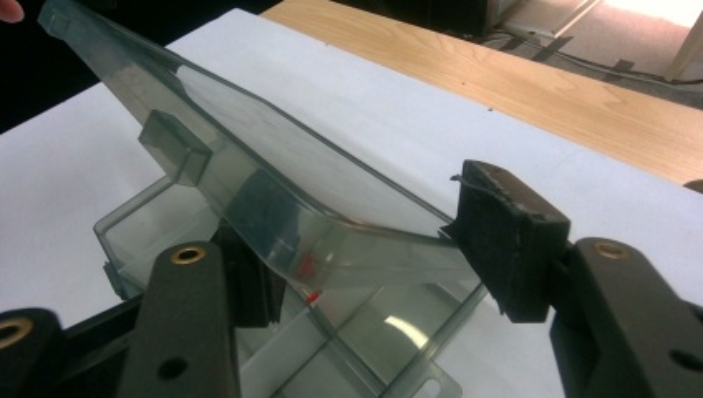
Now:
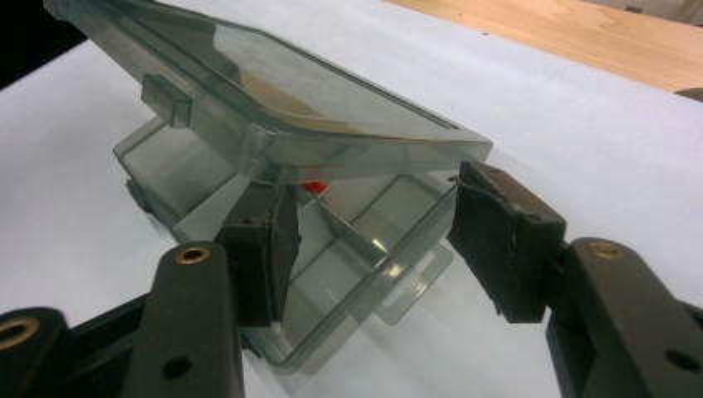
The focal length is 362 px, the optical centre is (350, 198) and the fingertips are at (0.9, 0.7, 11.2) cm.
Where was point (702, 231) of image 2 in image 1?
out of view
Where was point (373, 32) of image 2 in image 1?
[375, 100]
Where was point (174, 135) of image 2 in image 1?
[162, 209]
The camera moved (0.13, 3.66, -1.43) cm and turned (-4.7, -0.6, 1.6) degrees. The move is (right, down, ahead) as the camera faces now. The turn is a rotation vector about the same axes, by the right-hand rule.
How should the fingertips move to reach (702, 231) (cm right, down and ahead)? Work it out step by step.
Match in image 1: out of view, so can't triangulate
Depth ≈ 17.3 cm
Right of the camera = (x − centre x) × depth / focal length = (702 − 350) × 17.3 / 362 = 16.8 cm
Down from the camera = (y − centre y) × depth / focal length = (231 − 198) × 17.3 / 362 = 1.6 cm
From the fingertips = (right, down, depth) − fingertips = (16.8, 1.6, 17.3) − (0.9, 0.7, 11.2) = (15.9, 0.9, 6.1) cm
Is that point where the fingertips would close? no
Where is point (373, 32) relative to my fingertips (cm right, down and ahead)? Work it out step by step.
Match in image 1: (375, 100)
Lens distortion: small
Corrected for the turn = (375, 100) rotated by (4.7, 0.6, -1.6) degrees = (376, 67)
Parallax in y = 67 − 32 = 35 px
Pixels from centre = 67 − 198 = -131 px
Depth = (focal length × move down − pixels from centre × move ahead) / parallax = (362 × 3.66 − (-131) × (-1.43)) / 35 = (1324.92 − 187.33) / 35 = 1137.59 / 35 = 32.5 cm
Right of the camera ≈ 2.1 cm
Down from the camera ≈ -15.1 cm
From the fingertips = (right, down, depth) − fingertips = (2.1, -15.1, 32.5) − (0.9, 0.7, 11.2) = (1.2, -15.8, 21.3) cm
Is that point where the fingertips would close? no
